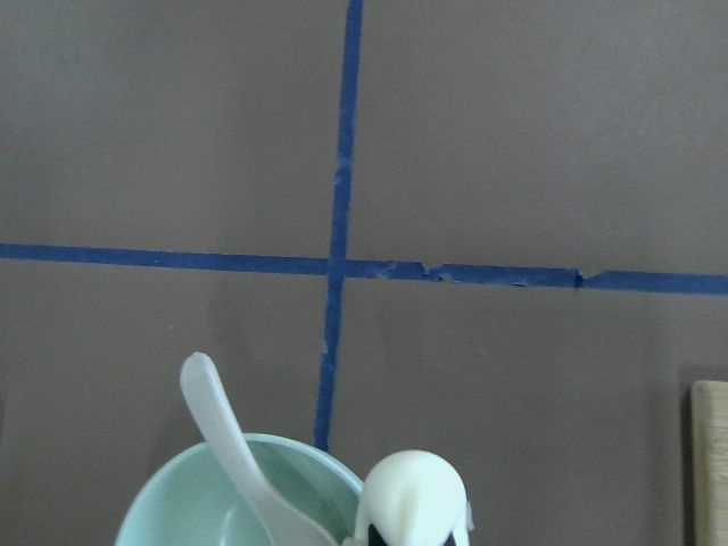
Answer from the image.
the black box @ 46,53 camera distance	black box not visible
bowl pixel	182,519
